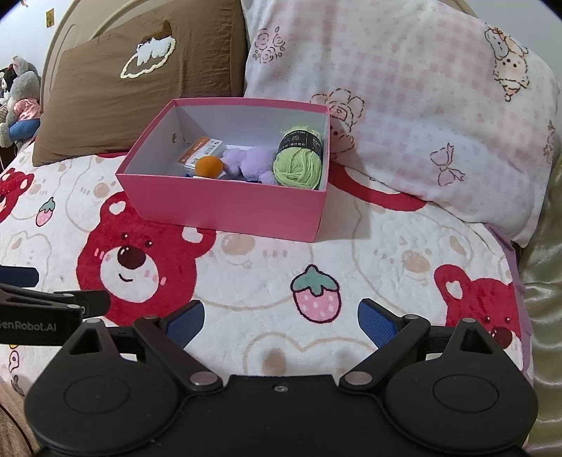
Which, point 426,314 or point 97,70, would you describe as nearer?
point 426,314

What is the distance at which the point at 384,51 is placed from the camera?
309 millimetres

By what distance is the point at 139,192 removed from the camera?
325 mm

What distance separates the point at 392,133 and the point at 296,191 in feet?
0.760

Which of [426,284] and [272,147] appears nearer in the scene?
[426,284]

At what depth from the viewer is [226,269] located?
0.349 meters

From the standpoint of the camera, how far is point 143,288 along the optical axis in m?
0.323

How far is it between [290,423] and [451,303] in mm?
366

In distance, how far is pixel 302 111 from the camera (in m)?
0.400

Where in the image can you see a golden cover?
[544, 281]

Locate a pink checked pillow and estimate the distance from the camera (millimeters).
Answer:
(421, 105), 341 millimeters

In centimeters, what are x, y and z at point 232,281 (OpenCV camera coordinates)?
(-6.4, 4.9, 34.0)

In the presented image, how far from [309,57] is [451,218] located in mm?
372

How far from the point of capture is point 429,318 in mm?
302

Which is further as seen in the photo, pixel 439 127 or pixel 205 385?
pixel 439 127

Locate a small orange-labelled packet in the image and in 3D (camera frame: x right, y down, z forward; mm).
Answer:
[200, 153], at (-140, -160, 426)

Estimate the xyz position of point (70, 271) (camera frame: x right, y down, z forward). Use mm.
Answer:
(-341, 44, 325)

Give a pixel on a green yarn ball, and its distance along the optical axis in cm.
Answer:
(298, 165), 37.2 cm

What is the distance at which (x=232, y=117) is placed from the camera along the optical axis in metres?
0.427

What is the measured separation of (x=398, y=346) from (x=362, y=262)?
29.4 cm

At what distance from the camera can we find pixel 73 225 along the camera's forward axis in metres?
0.380

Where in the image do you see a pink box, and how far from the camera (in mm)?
(224,207), 332 mm

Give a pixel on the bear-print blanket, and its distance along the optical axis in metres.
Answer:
(386,267), 0.350 metres
